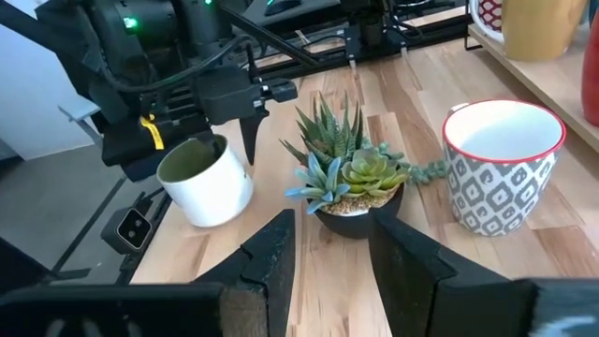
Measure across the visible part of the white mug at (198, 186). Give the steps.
Actual span ≈ 9.1 cm
Edge pixels: (175, 202), (238, 160)
Span in the image = √((238 − 175)² + (202 − 160)²) = 76 px
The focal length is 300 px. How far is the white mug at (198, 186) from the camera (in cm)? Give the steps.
Distance from the camera = focal length × actual span ÷ span in the image = 300 × 9.1 ÷ 76 = 35.9 cm
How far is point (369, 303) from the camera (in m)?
0.27
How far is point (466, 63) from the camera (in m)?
0.54
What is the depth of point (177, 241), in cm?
40.3
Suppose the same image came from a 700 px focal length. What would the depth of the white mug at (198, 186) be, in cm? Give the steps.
Distance from the camera = focal length × actual span ÷ span in the image = 700 × 9.1 ÷ 76 = 83.8 cm
